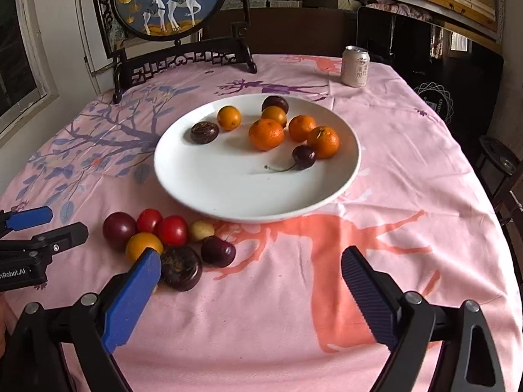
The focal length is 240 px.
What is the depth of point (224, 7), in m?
1.074
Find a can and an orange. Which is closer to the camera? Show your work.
Can: pixel (355, 58), depth ≈ 43.4 cm
Orange: pixel (265, 131), depth ≈ 29.0 cm
Comparison: 29.0 < 43.4
Answer: orange
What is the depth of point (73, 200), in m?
0.274
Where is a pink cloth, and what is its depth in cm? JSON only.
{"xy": [269, 345], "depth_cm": 15.1}
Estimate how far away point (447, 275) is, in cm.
15.8
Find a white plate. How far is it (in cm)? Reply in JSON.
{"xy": [220, 178], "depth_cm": 27.9}
